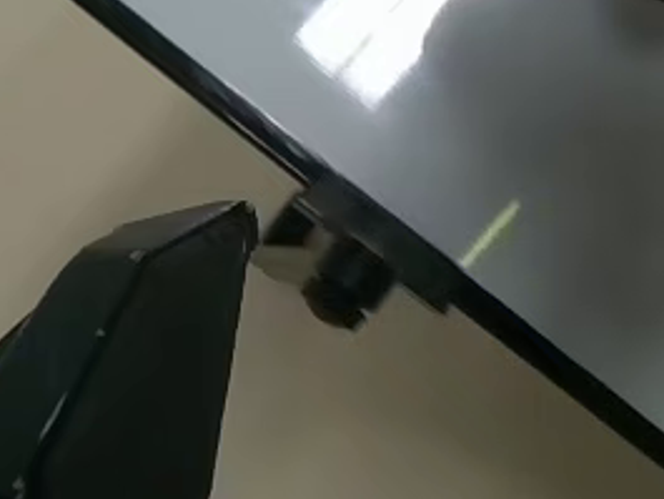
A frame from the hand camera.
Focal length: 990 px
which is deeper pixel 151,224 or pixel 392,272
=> pixel 392,272
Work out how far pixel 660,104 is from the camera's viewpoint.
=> 16.0 centimetres
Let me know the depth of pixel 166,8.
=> 15.6 centimetres
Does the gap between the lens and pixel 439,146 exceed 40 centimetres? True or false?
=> false
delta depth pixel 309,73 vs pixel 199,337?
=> 6.7 centimetres
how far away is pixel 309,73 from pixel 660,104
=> 5.9 centimetres
